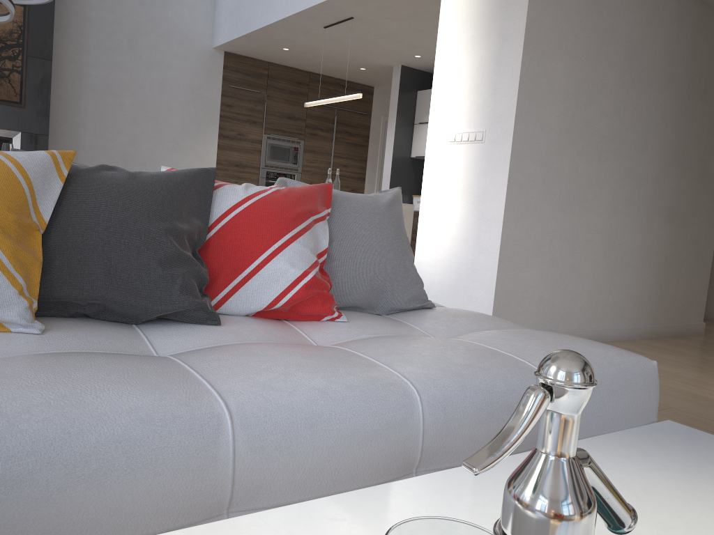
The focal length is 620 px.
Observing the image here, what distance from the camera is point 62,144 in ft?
21.5

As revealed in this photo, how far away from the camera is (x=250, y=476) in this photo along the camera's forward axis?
103 cm

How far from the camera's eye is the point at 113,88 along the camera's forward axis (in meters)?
6.77

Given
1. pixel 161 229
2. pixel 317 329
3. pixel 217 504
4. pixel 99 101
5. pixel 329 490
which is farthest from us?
pixel 99 101

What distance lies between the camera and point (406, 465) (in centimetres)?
124

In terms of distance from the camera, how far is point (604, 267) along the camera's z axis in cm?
423

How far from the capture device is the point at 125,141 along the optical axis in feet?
22.7

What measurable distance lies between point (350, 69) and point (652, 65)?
425 cm

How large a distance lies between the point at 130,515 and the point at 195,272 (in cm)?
73

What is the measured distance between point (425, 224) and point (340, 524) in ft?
11.9

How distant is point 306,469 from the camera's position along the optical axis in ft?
3.59

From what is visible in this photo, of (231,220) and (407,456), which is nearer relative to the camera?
(407,456)

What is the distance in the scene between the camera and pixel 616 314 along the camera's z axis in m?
4.39

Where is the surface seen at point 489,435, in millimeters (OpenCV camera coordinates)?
(293, 371, 1363)

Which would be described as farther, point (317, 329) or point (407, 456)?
point (317, 329)

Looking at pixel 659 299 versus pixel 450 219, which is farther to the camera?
pixel 659 299

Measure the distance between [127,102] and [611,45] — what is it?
512 cm

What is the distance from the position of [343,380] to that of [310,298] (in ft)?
1.79

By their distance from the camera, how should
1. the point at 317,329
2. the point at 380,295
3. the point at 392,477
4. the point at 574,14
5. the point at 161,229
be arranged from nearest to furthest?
the point at 392,477, the point at 161,229, the point at 317,329, the point at 380,295, the point at 574,14

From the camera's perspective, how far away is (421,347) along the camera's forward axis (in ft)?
4.98

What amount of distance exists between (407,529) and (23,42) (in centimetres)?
685

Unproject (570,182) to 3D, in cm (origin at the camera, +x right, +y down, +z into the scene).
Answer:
(135, -53, 390)

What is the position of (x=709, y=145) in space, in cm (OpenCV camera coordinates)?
(275, -95, 482)
